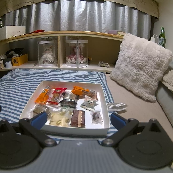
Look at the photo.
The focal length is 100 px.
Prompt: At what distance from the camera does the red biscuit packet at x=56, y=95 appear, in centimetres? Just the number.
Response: 44.0

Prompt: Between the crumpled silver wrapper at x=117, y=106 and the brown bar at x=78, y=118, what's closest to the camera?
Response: brown bar

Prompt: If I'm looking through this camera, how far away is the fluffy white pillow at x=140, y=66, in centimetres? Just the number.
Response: 50.4

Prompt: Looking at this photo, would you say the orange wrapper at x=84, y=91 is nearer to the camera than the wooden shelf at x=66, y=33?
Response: yes

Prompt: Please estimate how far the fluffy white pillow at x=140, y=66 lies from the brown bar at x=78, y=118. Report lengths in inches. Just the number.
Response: 17.4

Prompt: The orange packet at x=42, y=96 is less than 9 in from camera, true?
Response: no

